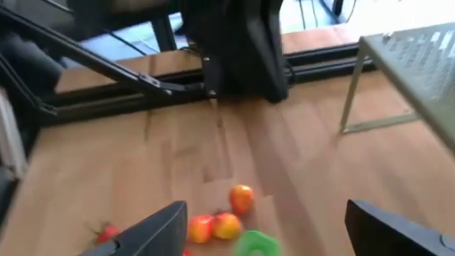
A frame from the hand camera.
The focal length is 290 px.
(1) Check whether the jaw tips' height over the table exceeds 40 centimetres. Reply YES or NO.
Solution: NO
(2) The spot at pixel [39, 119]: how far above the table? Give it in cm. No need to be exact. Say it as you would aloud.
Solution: Two centimetres
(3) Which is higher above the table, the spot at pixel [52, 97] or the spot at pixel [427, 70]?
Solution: The spot at pixel [427, 70]
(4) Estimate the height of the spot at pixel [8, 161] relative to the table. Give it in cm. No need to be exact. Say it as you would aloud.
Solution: Two centimetres
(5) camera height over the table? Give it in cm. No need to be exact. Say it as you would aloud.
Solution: Thirty-three centimetres
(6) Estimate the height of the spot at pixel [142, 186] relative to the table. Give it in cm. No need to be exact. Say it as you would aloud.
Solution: Zero centimetres
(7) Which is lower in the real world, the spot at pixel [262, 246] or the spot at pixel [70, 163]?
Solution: The spot at pixel [70, 163]
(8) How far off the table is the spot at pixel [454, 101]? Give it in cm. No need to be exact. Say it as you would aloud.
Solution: Fifteen centimetres
